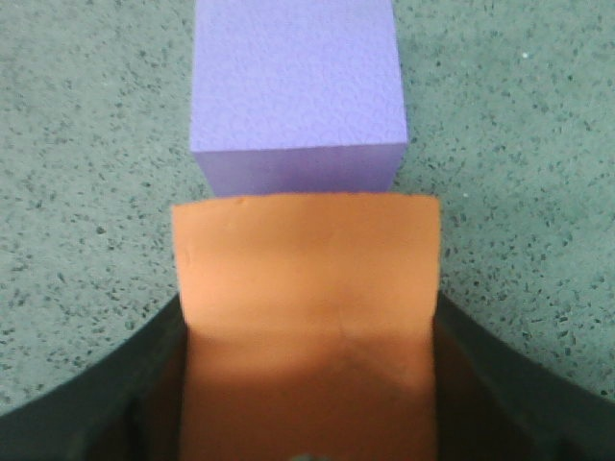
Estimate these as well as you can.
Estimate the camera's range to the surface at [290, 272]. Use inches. 3.7 inches
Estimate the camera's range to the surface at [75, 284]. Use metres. 0.177 metres
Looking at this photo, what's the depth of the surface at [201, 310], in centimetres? 9.5 centimetres
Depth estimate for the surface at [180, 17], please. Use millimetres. 219 millimetres
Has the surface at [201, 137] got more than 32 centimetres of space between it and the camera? nope
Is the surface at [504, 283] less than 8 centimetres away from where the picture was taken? nope
